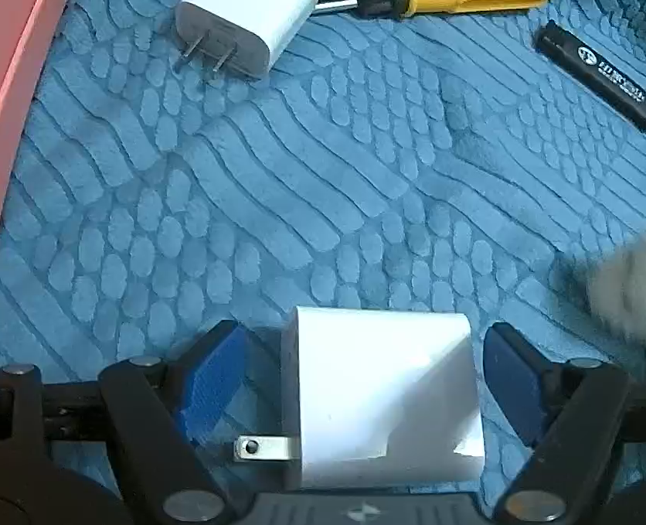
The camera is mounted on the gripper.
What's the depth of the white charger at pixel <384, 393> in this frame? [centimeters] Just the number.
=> 14.1
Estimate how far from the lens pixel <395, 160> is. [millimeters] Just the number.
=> 217
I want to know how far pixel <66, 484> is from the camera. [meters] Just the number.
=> 0.065
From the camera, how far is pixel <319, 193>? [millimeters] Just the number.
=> 201
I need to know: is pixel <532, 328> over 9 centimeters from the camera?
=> yes
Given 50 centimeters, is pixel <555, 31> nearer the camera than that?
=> yes
